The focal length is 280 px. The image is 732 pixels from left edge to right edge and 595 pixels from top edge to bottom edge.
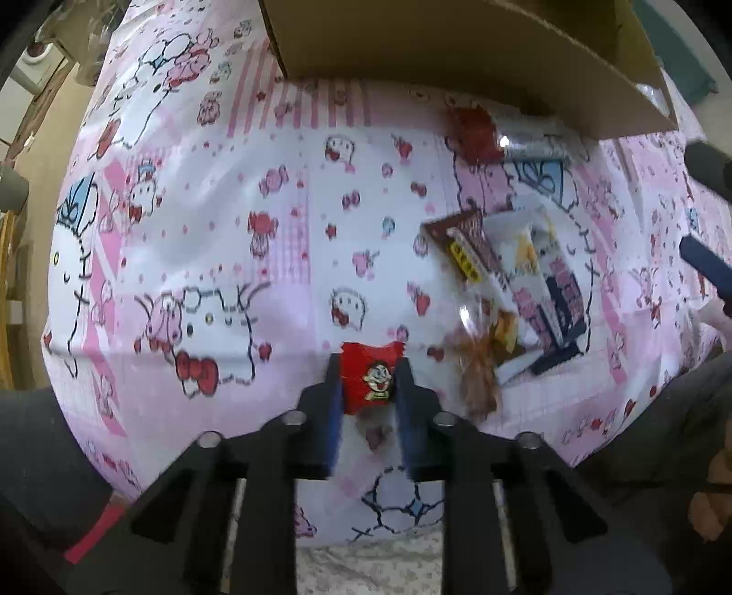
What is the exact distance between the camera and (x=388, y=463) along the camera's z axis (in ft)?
0.390

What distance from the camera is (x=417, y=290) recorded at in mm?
132

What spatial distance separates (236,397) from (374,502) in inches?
3.53

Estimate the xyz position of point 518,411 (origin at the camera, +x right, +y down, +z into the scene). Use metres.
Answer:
(0.082, 0.064, 0.128)

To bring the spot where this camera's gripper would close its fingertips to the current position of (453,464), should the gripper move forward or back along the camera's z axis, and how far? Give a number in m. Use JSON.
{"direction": "back", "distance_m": 0.071}

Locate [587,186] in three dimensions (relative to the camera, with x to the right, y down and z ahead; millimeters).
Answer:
(170, -83, 158)

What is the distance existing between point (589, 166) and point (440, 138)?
0.143m

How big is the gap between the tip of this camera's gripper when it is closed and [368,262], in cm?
4.9

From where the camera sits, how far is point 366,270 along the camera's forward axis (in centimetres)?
13.0

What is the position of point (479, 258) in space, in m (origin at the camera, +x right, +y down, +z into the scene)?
(0.051, -0.016, 0.122)

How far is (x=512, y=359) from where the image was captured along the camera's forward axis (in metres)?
0.122

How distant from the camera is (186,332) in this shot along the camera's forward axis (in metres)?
0.116

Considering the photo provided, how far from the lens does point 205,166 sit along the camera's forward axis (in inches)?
4.79

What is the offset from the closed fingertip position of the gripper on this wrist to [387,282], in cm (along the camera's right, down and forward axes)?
(0.9, -4.0, 0.0)

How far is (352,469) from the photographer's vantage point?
4.59 inches

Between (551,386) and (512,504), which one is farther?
(551,386)

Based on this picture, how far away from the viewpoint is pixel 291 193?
0.129m

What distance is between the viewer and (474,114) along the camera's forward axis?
0.458 feet

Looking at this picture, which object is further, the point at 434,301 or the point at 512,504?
the point at 434,301

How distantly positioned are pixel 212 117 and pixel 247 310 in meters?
0.116

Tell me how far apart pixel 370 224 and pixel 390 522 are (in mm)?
165

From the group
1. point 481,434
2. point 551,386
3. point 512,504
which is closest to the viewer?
point 512,504

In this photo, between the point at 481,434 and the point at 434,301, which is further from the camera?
the point at 434,301

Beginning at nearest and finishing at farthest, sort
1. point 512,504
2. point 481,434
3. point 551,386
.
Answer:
point 512,504 → point 481,434 → point 551,386

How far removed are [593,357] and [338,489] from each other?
0.175 meters

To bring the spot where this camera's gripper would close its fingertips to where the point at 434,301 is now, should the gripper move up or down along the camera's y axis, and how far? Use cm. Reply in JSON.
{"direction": "up", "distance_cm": 3.1}

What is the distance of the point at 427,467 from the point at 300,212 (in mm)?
117
